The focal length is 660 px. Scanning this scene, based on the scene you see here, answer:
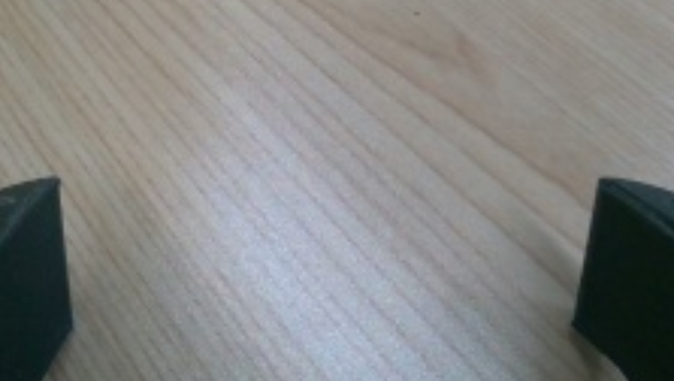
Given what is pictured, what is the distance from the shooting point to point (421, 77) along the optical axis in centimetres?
12.5

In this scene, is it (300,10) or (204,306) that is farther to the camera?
(300,10)

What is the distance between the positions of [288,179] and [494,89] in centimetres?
4.3

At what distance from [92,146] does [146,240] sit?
0.02 meters

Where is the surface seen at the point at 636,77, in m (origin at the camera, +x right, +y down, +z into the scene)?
(0.056, -0.021, 0.129)

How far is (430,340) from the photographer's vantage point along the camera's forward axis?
0.333ft

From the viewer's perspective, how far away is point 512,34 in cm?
13.1

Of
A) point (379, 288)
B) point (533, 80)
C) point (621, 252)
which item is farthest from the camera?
point (533, 80)

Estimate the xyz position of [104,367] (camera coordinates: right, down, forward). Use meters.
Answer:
(-0.035, 0.026, 0.094)

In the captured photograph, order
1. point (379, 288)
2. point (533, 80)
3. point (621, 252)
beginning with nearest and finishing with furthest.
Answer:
1. point (621, 252)
2. point (379, 288)
3. point (533, 80)

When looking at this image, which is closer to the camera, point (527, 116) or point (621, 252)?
point (621, 252)

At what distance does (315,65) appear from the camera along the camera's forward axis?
0.12 meters

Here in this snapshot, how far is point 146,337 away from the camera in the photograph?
97 millimetres

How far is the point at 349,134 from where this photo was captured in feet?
0.39

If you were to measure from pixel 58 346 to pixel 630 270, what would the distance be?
0.251 feet

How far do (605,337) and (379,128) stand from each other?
0.163ft

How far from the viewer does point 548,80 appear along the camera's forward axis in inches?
4.99

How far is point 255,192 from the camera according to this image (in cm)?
11.0

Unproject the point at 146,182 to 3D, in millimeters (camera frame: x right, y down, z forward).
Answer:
(-33, -1, 109)

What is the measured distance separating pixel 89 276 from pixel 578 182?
0.08 metres

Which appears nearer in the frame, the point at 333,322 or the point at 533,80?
the point at 333,322

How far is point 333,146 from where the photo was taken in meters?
0.12
